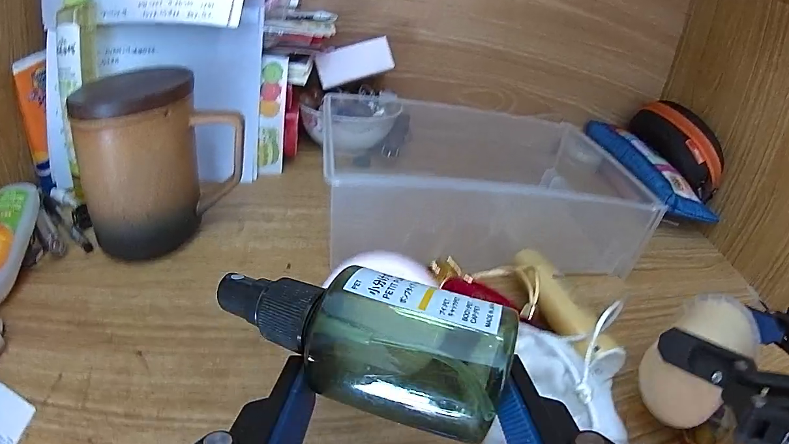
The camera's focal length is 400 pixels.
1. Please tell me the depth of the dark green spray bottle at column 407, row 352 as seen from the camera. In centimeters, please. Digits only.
9.7
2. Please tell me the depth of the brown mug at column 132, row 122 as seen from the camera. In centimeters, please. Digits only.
17.3
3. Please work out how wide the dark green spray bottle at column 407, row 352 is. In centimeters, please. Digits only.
3.7
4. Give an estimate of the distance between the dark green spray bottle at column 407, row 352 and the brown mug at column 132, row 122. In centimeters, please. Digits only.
19.5
